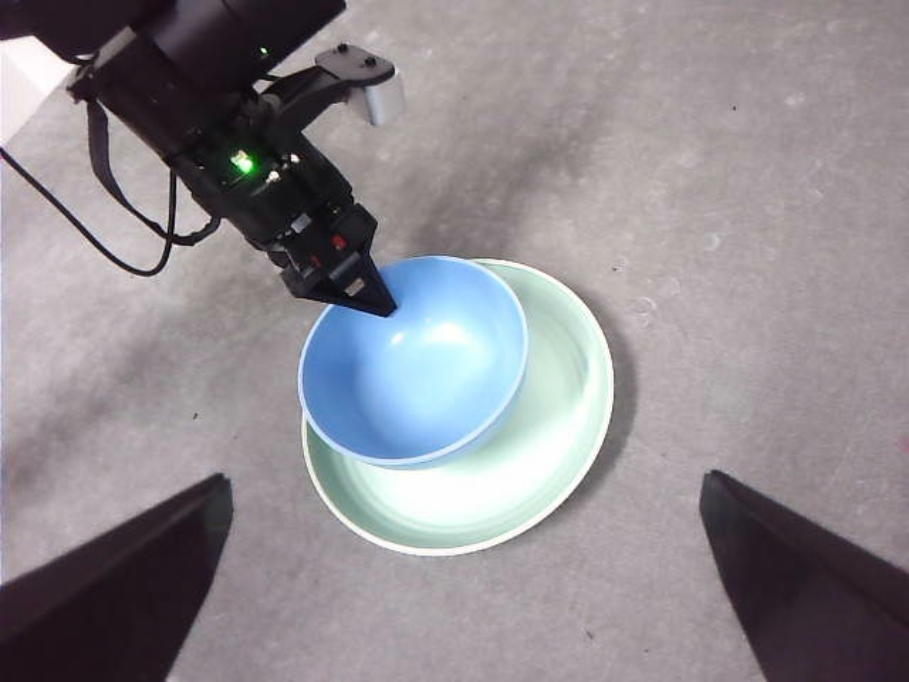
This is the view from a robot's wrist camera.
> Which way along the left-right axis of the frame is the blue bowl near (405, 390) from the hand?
Left
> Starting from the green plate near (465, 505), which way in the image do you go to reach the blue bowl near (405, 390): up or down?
Up
